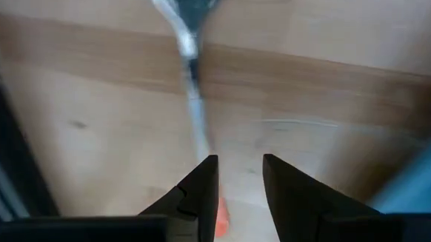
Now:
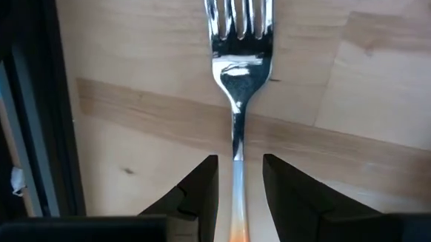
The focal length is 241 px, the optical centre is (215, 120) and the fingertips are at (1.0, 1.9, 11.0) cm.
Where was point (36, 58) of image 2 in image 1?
out of view
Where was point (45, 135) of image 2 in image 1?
out of view
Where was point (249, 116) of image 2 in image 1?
[203, 47]
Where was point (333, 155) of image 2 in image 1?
[298, 85]
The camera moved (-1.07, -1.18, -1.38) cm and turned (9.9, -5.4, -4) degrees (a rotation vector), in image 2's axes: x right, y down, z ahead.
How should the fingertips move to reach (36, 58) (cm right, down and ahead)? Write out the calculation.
Same point in image 1: out of view, so can't triangulate
Estimated depth ≈ 11.9 cm
Right of the camera ≈ -9.0 cm
Down from the camera ≈ -3.1 cm
Offset = (right, down, depth) - fingertips = (-9.0, -3.1, 11.9) - (1.0, 1.9, 11.0) = (-10.0, -5.0, 0.9) cm
Would the fingertips close on that exact spot? no
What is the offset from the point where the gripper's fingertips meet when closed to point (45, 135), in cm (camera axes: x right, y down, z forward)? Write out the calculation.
Same point in image 1: out of view, so can't triangulate
Estimated depth ≈ 13.9 cm
Right of the camera ≈ -10.0 cm
Down from the camera ≈ 0.9 cm
Offset = (right, down, depth) - fingertips = (-10.0, 0.9, 13.9) - (1.0, 1.9, 11.0) = (-11.0, -1.0, 2.9) cm
Would the fingertips close on that exact spot? no
